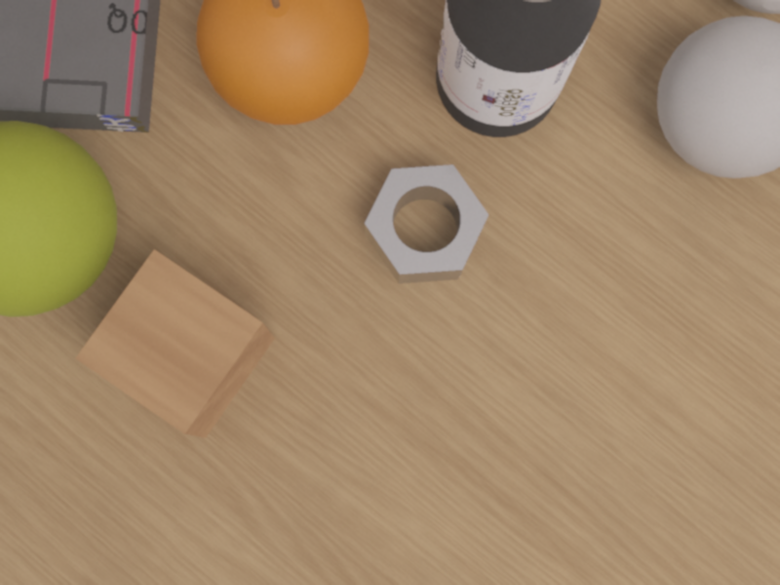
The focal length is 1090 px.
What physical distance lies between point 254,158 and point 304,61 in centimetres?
5.9

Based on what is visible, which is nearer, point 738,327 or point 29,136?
point 29,136

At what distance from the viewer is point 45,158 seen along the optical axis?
1.156 feet

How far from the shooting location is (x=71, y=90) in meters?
0.40

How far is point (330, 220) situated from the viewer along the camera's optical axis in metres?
0.41

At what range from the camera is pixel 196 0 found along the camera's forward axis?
0.42 metres

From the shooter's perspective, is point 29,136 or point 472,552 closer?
point 29,136

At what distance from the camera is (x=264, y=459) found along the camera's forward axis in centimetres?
39.6

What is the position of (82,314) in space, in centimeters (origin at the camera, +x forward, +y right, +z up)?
(40.4, -11.3, -0.8)

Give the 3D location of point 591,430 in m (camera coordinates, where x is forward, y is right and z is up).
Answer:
(0.399, 0.073, -0.050)

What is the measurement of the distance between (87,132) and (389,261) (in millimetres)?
127

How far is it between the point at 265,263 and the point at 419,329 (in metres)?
0.06

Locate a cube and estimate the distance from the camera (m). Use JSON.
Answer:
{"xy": [176, 346], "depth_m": 0.358}

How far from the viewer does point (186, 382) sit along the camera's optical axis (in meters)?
0.36

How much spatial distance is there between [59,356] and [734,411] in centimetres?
24.8

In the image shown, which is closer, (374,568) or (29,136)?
(29,136)

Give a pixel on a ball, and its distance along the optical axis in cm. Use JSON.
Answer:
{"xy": [724, 97], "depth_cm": 36.5}

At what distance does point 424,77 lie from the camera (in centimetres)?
42.0

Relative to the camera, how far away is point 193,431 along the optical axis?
366 mm
